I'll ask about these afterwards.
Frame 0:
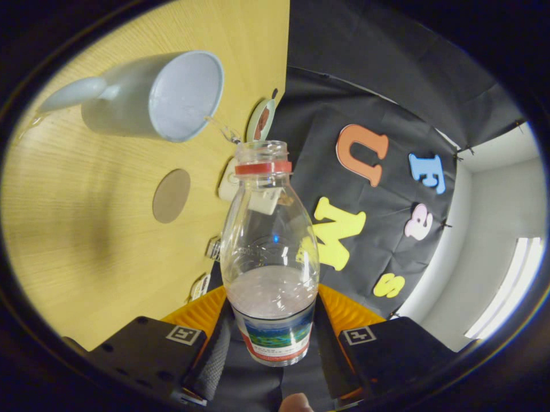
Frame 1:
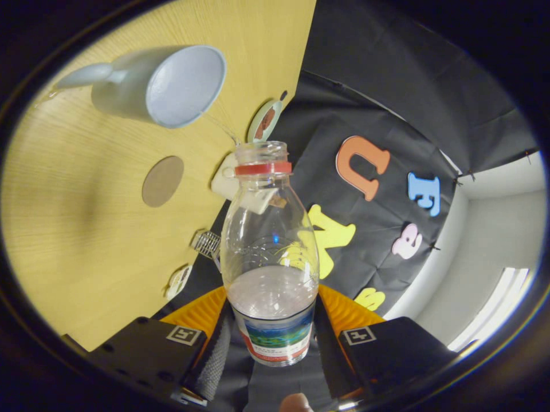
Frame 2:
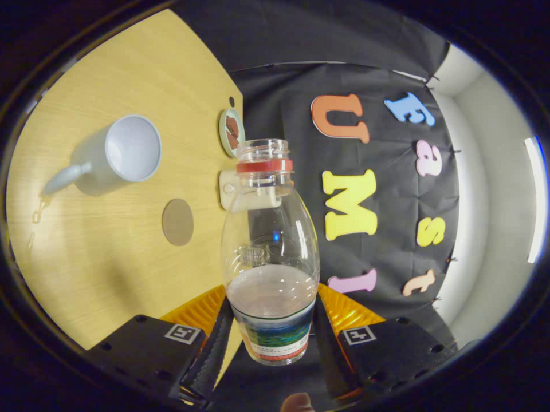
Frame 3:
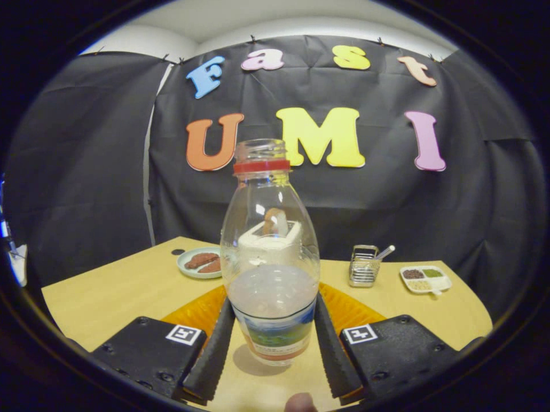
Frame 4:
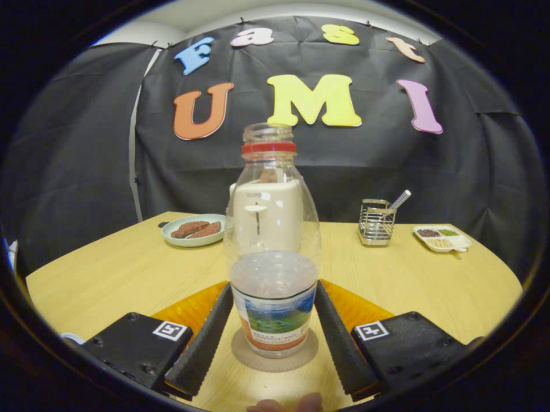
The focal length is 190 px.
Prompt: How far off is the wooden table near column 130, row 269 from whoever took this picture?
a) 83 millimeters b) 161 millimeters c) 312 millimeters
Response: c

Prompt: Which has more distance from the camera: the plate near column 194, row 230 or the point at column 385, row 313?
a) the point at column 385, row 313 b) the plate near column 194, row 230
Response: b

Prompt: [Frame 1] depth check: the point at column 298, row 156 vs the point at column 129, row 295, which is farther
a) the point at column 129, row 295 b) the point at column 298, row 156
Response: b

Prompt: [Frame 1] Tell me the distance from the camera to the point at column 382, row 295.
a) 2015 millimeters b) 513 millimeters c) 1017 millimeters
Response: c

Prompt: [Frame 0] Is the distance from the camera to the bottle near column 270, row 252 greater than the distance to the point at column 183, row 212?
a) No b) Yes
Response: a

